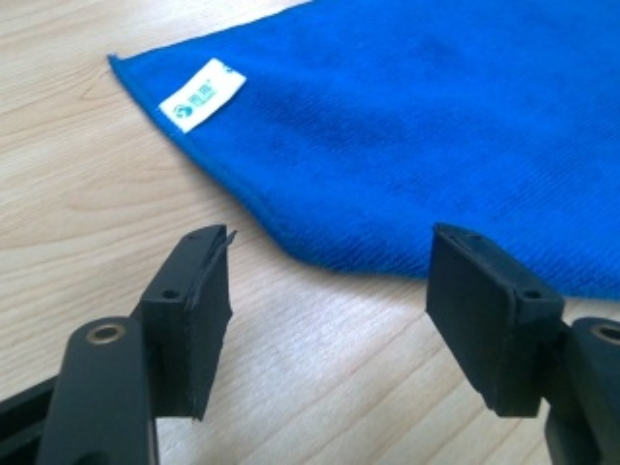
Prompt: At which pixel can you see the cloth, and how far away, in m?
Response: [475, 126], 0.19 m

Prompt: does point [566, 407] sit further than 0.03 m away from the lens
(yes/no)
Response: yes

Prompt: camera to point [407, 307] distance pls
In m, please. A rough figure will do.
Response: 0.14 m

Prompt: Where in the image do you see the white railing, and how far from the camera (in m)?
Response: I can't answer that: there isn't a white railing in the photo.

